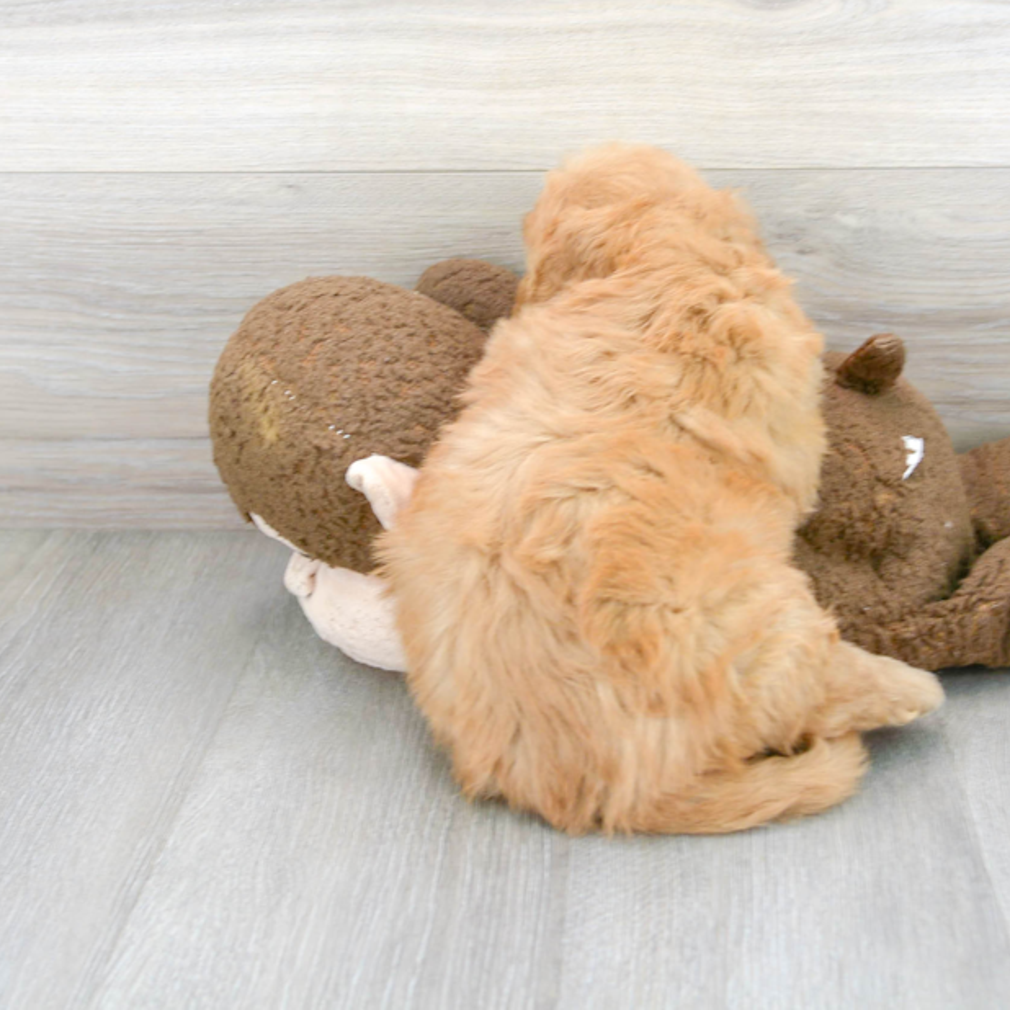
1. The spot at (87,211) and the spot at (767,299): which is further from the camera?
The spot at (87,211)
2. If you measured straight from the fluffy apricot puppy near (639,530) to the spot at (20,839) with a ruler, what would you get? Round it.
30 cm
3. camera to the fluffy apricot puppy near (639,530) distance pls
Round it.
62 cm
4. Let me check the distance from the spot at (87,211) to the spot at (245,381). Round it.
17 cm
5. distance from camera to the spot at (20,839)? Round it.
66 cm
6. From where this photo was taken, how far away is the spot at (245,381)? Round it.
72 cm
